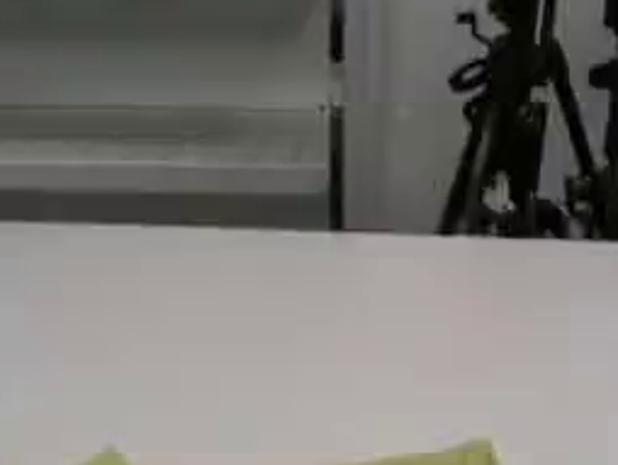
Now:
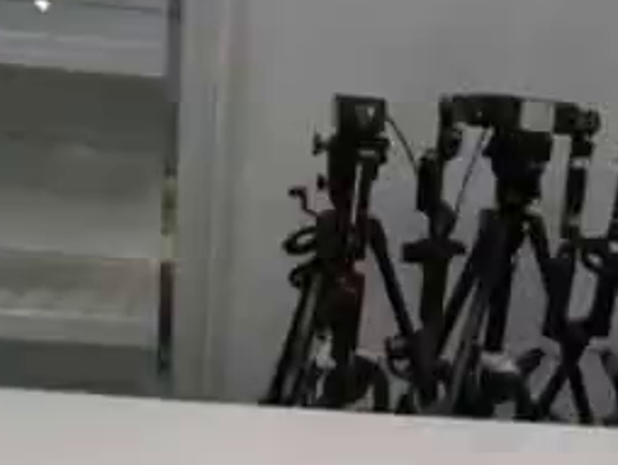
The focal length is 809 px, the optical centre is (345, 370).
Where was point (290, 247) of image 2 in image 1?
[457, 83]
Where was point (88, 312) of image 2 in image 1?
[254, 162]
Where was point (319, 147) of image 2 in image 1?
out of view
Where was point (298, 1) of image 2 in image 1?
out of view
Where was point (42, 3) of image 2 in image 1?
out of view
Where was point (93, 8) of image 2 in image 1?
out of view
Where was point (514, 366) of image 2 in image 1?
out of view
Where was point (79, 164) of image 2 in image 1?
[231, 7]
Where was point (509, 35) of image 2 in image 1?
out of view
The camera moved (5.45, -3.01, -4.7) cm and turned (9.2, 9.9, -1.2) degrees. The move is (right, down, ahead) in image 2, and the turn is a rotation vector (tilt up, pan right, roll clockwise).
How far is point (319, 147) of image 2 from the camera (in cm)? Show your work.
Same point in image 1: out of view, so can't triangulate
Estimated depth ~ 123.0 cm
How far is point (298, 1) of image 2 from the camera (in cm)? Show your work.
Same point in image 1: out of view, so can't triangulate
Estimated depth ~ 154.5 cm
